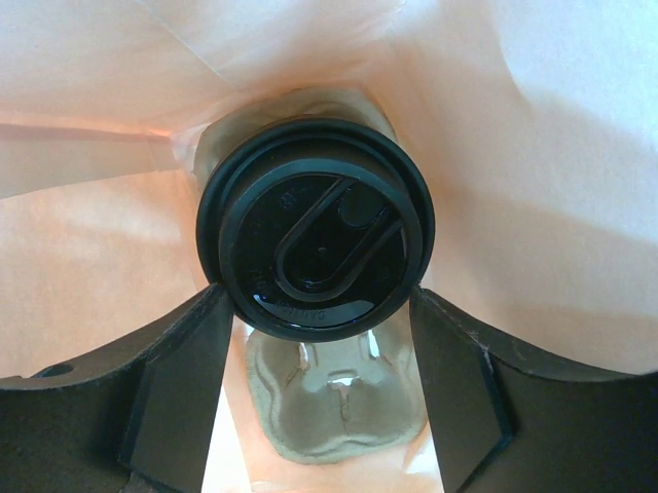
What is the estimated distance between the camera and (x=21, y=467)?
51 millimetres

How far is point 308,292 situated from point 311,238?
0.022 metres

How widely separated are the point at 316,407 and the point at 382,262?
4.26 inches

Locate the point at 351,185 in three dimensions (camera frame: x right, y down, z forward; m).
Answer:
(0.008, -0.024, 0.150)

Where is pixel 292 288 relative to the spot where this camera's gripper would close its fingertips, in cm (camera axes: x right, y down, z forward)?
(-1.2, -0.2, 1.3)

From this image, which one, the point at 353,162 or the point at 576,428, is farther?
the point at 353,162

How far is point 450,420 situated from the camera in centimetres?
10.4

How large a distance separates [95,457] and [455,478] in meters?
0.083

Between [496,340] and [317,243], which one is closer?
[496,340]

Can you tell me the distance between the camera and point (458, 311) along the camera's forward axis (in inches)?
4.58

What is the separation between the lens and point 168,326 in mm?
103

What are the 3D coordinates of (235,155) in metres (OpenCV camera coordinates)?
(-0.035, -0.034, 0.149)

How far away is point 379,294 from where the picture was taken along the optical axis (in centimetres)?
16.4

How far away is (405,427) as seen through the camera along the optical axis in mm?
229

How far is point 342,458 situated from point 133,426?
0.614 ft

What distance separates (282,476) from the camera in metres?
0.232

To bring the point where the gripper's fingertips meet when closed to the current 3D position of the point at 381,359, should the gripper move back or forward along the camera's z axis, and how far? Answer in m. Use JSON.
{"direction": "forward", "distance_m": 0.073}

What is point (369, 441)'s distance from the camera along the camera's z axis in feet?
0.746

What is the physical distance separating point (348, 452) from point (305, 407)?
0.037 meters

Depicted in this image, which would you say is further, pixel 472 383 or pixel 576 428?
pixel 472 383

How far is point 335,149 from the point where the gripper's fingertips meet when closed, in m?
0.055

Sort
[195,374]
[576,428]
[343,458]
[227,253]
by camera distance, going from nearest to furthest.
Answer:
[576,428] → [195,374] → [227,253] → [343,458]

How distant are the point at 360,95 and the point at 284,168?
0.255 feet

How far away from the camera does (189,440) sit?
0.104 m

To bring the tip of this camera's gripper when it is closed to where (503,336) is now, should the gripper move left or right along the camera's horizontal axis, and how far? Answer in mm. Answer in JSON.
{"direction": "right", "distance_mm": 45}

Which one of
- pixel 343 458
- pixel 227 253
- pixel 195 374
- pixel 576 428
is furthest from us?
pixel 343 458

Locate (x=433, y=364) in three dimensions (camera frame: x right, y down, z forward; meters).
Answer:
(0.031, 0.034, 0.120)
